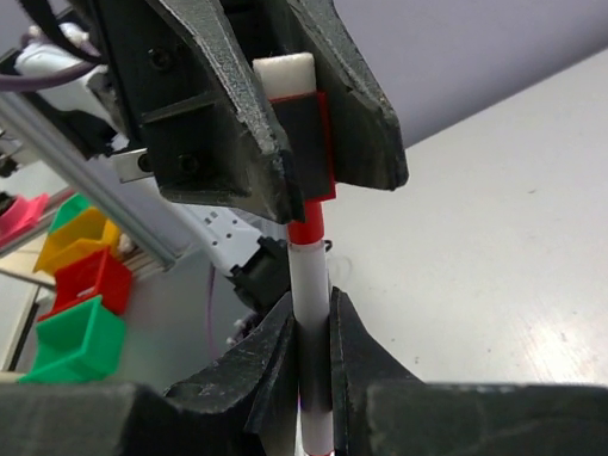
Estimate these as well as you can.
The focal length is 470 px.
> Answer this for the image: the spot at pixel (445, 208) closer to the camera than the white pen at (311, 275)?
No
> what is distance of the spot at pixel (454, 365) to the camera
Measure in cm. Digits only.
51.3
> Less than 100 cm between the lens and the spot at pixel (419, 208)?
Yes
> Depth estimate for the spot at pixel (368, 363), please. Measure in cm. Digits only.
8.5
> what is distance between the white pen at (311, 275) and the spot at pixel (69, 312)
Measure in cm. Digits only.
82.6
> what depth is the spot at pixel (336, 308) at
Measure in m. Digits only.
0.121
